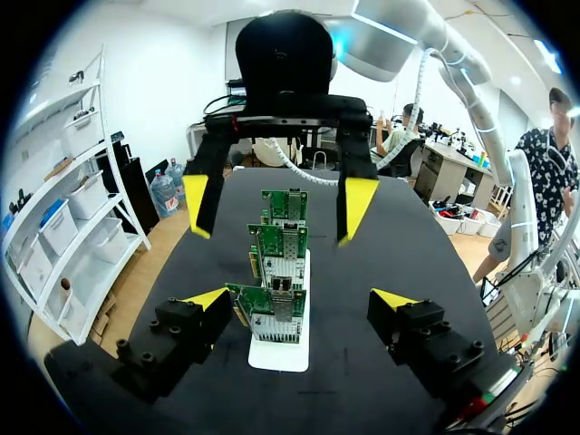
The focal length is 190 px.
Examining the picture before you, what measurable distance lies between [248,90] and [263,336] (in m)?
0.249

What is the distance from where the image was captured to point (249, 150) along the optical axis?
3133 millimetres

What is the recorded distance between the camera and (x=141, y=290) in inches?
37.91

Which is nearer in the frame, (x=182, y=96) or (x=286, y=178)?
(x=286, y=178)

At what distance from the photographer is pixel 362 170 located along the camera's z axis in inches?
4.63

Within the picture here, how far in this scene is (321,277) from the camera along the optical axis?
12.85 inches

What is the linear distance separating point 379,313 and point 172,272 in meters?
0.368

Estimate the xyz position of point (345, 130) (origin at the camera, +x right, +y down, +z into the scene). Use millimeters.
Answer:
(36, -70, 131)

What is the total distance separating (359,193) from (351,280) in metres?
0.249

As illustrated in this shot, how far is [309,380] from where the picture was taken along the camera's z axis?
185 mm

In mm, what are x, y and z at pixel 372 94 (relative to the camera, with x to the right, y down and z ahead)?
(1126, -1938, 2284)

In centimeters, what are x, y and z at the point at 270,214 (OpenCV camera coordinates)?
(-4.2, -1.1, 27.5)

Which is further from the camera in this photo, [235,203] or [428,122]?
[428,122]

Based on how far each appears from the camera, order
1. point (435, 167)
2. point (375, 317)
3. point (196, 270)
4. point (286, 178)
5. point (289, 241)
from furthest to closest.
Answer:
point (435, 167) > point (286, 178) > point (196, 270) > point (289, 241) > point (375, 317)

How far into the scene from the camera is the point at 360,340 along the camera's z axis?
0.231 metres

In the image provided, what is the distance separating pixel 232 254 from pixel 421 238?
44.7 centimetres

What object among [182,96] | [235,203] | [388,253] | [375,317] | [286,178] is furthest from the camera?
[182,96]

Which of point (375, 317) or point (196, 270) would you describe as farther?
point (196, 270)

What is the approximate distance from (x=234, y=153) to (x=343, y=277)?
134.8 centimetres

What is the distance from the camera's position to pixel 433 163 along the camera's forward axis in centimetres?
156.5

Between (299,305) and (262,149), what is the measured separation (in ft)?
5.893

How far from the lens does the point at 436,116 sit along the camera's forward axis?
2.123 meters

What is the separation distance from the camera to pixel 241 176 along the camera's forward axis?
657 millimetres
